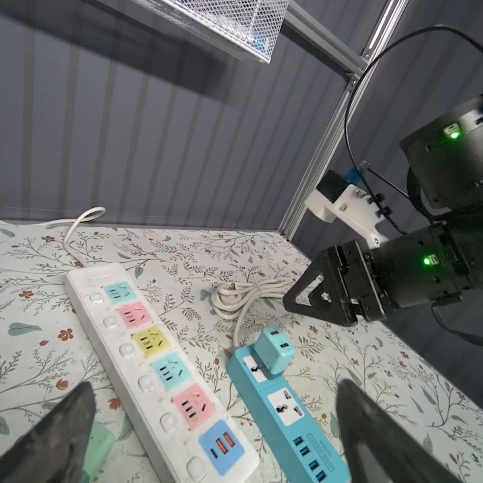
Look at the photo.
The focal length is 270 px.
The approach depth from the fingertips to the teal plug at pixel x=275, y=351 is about 16.8 cm.
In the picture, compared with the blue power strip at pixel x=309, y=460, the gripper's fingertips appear higher.
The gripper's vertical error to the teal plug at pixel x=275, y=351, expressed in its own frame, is 16.2 cm down.
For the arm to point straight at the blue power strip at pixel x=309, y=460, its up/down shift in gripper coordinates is 21.2 cm down.
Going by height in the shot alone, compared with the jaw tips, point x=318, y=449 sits lower.
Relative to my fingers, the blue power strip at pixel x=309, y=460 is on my right.
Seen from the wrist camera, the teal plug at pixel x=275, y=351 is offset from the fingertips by 7.3 cm right.
